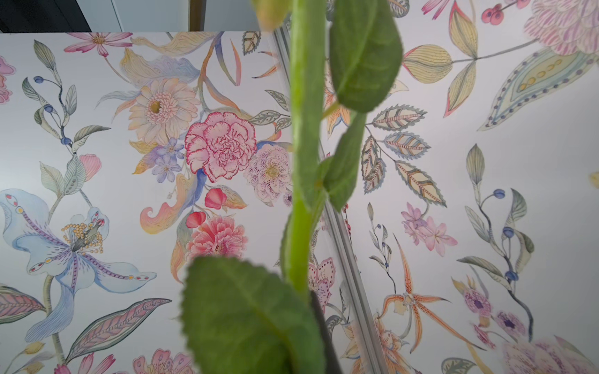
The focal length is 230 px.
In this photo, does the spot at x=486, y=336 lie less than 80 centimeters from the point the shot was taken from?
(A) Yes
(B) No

(A) Yes

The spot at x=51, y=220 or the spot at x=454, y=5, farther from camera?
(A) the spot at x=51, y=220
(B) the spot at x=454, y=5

(A) the spot at x=51, y=220

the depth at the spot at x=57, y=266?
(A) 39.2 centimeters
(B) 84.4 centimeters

(A) 39.2 centimeters

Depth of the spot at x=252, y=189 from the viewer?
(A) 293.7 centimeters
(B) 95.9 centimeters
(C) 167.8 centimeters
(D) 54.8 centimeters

(D) 54.8 centimeters

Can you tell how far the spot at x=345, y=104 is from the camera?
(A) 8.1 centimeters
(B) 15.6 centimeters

(A) 8.1 centimeters

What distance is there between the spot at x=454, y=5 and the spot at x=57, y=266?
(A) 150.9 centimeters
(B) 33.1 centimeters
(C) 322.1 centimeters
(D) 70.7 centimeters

(D) 70.7 centimeters

